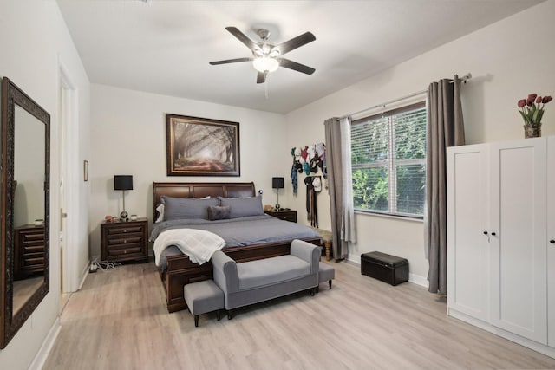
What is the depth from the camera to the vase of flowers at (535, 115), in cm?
209.8
